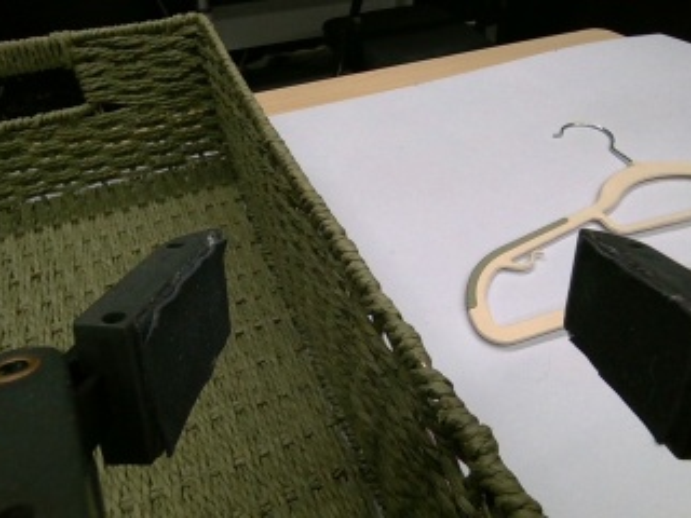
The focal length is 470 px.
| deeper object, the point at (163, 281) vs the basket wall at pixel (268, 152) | basket wall at pixel (268, 152) |
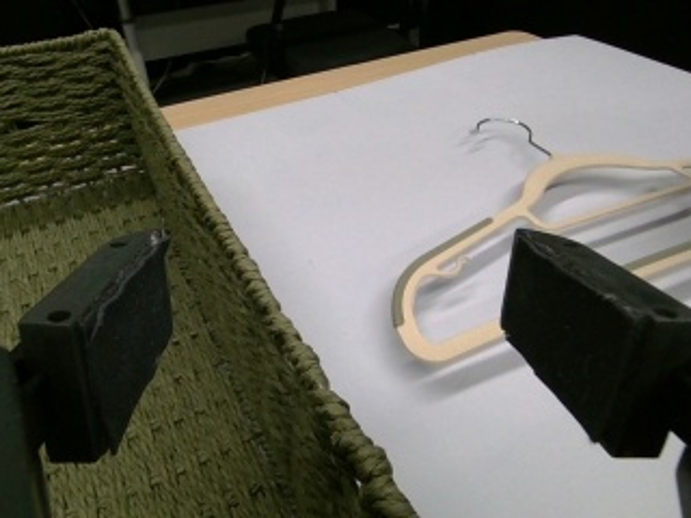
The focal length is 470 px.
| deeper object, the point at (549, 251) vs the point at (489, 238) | point at (489, 238) |
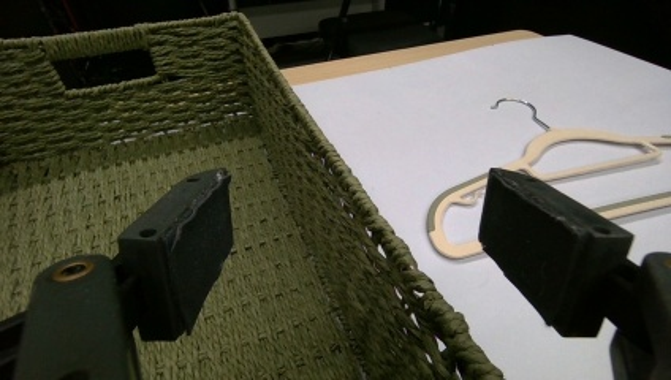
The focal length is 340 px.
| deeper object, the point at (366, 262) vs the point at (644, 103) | point at (644, 103) |
